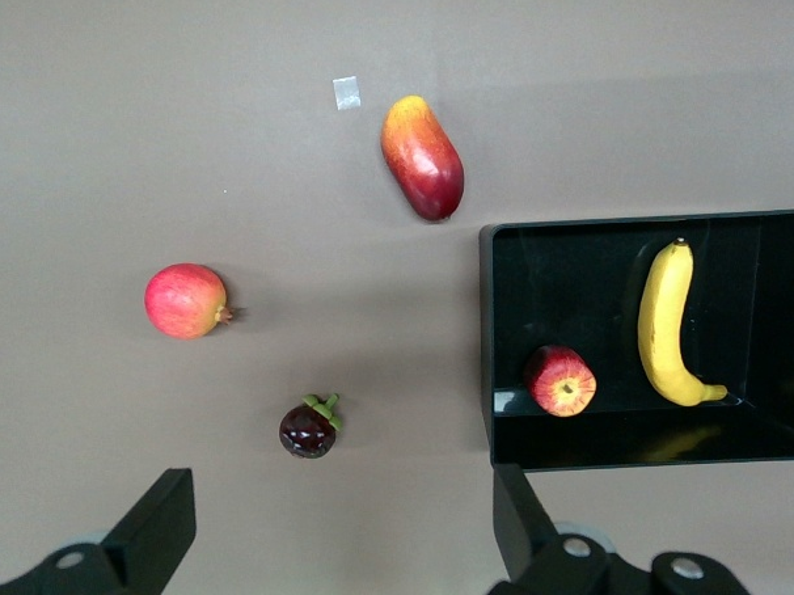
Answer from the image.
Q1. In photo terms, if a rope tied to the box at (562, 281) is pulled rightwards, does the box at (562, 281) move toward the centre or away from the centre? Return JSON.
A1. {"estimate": "away from the centre"}

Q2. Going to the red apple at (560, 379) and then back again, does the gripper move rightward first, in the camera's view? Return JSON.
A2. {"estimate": "yes"}

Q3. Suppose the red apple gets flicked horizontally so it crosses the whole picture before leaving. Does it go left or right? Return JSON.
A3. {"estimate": "left"}

